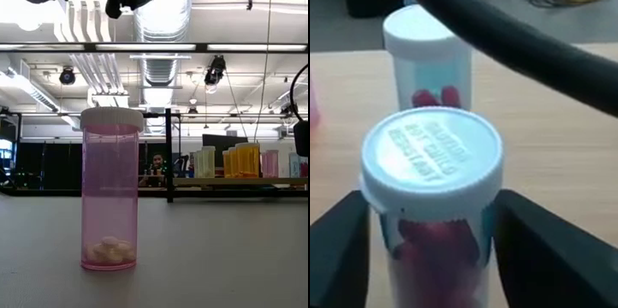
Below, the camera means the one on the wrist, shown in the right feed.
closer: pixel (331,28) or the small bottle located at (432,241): small bottle located at (432,241)
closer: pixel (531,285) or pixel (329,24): pixel (531,285)
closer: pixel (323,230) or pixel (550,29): pixel (323,230)
